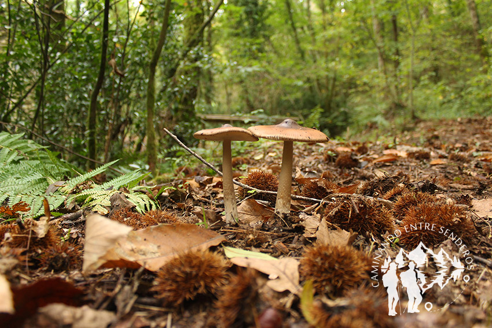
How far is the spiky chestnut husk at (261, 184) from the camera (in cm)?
50.6
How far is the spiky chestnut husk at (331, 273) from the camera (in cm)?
30.7
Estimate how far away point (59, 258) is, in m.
0.335
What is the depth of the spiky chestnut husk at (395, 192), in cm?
48.7
